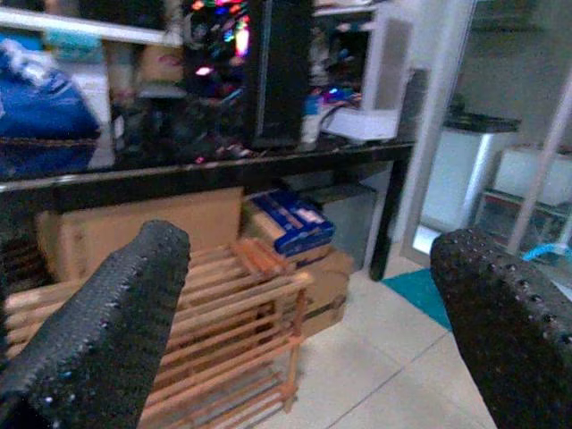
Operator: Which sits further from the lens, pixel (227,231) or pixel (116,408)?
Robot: I think pixel (227,231).
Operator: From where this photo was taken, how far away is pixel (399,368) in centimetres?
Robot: About 119.4 cm from the camera.
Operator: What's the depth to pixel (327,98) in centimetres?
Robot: 134.8 cm from the camera.
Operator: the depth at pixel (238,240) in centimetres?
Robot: Somewhere near 100.0 cm.
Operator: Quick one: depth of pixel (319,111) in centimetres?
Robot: It's about 129.8 cm away.
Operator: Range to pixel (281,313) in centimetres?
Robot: Maybe 106.1 cm.
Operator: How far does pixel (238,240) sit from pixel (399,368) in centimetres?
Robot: That's roughly 70.3 cm.
